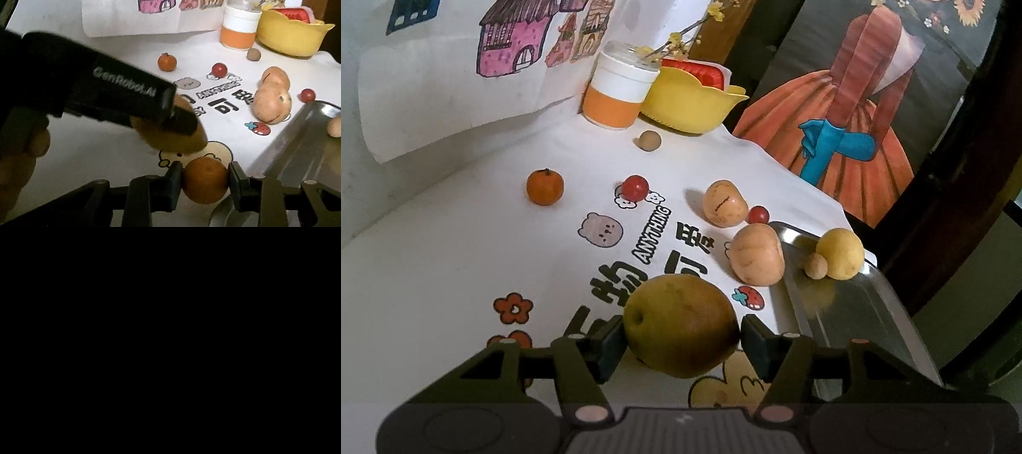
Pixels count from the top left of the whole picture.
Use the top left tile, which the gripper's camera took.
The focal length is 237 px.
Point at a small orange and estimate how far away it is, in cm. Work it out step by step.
Location: (206, 180)
Opposite edges: (204, 204), (206, 156)
Apparent span = sqrt((206 - 204)^2 + (204 - 156)^2) = 48 px
Actual span: about 2.6 cm
Depth = focal length * actual span / apparent span = 237 * 2.6 / 48 = 12.8 cm
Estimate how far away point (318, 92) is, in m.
0.394
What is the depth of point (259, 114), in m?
0.271
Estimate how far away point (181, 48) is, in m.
0.456
